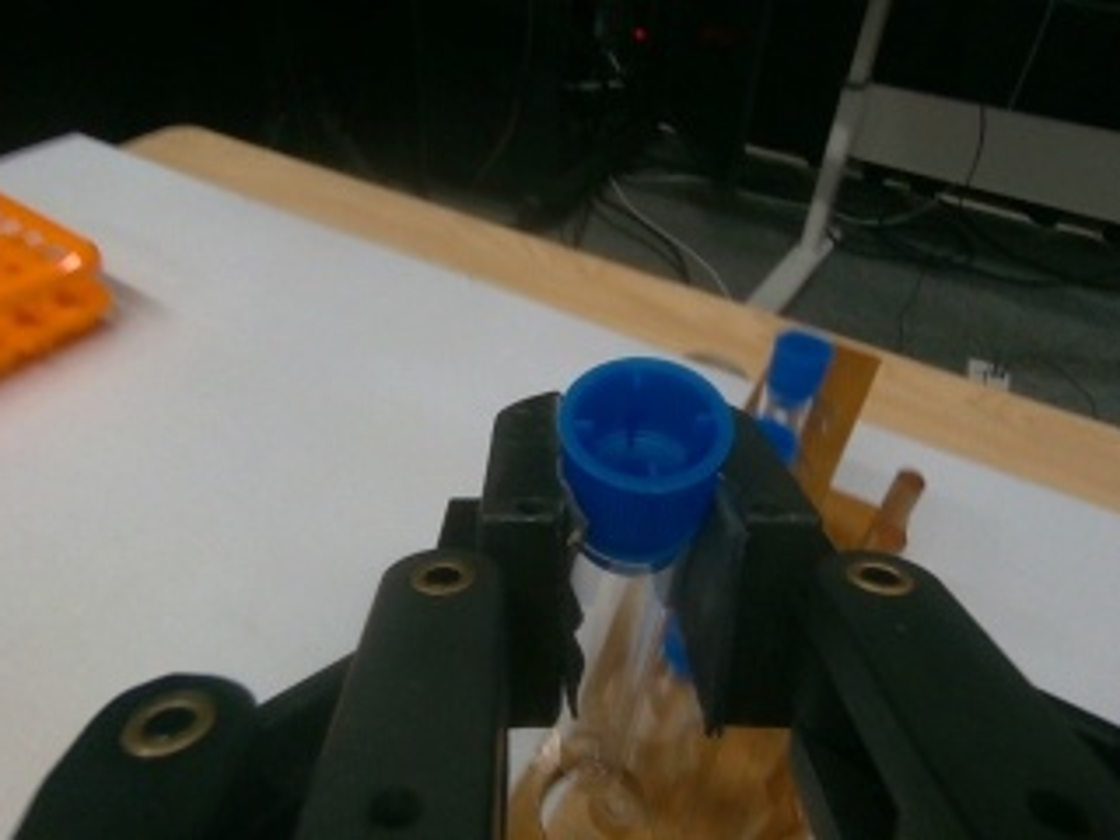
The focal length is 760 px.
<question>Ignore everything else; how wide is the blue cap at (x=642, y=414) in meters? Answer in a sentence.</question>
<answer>It's about 0.017 m across.</answer>
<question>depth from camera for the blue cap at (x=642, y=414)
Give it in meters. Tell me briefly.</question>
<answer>About 0.087 m from the camera.</answer>
